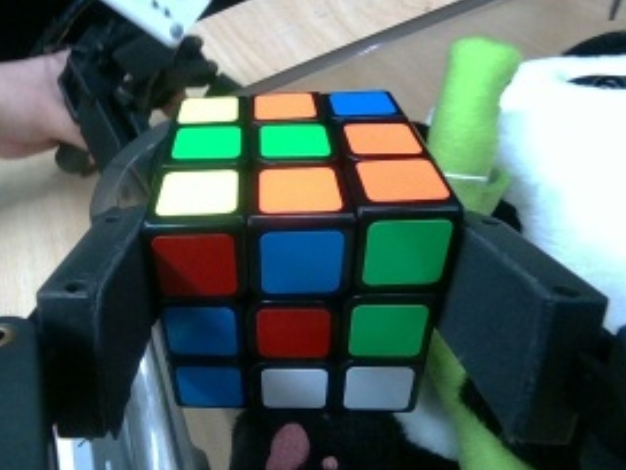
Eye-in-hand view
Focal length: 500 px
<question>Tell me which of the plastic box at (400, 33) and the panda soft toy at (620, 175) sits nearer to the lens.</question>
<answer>The panda soft toy.</answer>
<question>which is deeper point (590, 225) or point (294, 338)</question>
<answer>Point (590, 225).</answer>
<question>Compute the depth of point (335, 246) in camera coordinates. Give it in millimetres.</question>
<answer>87 millimeters.</answer>
